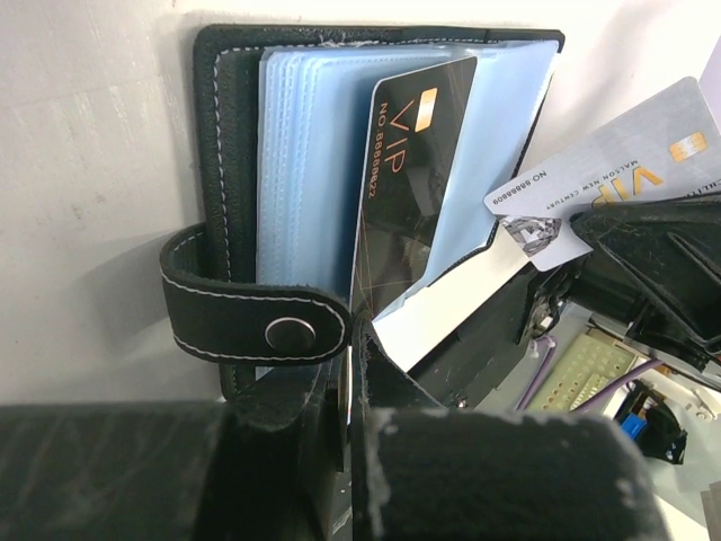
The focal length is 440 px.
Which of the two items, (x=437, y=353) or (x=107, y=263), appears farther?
(x=437, y=353)

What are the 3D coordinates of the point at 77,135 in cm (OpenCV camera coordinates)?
(-5.1, -2.4, 7.7)

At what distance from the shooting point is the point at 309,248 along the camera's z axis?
0.120 m

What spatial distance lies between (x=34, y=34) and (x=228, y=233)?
0.053m

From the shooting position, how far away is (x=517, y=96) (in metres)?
0.166

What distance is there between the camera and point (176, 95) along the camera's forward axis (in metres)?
0.086

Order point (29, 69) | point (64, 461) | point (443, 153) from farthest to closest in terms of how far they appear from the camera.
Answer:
point (443, 153) → point (29, 69) → point (64, 461)

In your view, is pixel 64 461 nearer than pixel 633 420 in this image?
Yes

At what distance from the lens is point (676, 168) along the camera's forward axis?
0.557 ft

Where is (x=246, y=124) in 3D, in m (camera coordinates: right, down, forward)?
(-0.026, -0.033, 0.095)

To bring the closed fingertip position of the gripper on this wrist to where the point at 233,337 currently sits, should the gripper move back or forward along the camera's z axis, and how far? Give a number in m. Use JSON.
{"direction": "back", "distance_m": 0.059}

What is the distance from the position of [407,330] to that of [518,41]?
132 millimetres

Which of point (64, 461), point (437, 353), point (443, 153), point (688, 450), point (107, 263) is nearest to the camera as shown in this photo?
point (64, 461)

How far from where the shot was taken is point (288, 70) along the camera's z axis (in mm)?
90

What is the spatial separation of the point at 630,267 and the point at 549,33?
10.8 cm

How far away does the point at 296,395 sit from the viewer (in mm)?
80

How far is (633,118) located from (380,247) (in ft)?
0.361

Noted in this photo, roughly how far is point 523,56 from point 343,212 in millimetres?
91

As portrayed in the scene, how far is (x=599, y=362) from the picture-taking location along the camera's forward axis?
65.3cm

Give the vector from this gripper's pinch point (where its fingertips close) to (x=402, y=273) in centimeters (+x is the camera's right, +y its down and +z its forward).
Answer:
(1.8, -1.7, 1.3)

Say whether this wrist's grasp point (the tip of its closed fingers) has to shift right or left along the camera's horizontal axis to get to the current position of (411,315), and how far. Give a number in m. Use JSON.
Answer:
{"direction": "right", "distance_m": 0.027}

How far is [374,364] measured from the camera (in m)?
0.098

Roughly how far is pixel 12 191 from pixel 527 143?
20.4 centimetres

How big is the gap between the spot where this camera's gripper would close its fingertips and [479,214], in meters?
0.088

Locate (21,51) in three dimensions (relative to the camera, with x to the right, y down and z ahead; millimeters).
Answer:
(-52, -34, 67)

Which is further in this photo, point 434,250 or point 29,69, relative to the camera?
point 434,250

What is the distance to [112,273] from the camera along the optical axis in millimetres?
93
